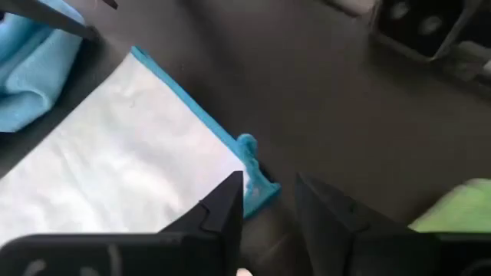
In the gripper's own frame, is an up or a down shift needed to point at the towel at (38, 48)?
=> Shift up.
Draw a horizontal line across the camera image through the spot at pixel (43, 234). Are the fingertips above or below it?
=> In the camera image, the fingertips are above the spot at pixel (43, 234).
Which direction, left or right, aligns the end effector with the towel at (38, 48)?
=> Left!
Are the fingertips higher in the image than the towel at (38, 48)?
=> No.
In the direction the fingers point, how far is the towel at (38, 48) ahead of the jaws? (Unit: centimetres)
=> Something like 14.0cm.
